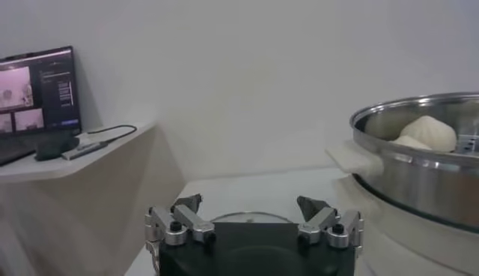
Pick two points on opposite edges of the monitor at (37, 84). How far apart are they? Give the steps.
Real span ≈ 24.0 cm
Edge pixels: (36, 52), (40, 131)
Span in the image = √((40 - 36)² + (131 - 52)²) = 79 px
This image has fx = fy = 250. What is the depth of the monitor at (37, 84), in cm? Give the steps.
Depth = focal length × real span / span in the image = 250 × 24.0 / 79 = 75.9 cm
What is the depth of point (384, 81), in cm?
63.2
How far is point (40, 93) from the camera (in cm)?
74.8
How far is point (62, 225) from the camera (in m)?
0.928
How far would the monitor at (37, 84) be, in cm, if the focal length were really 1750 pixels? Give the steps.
Depth = focal length × real span / span in the image = 1750 × 24.0 / 79 = 531.6 cm
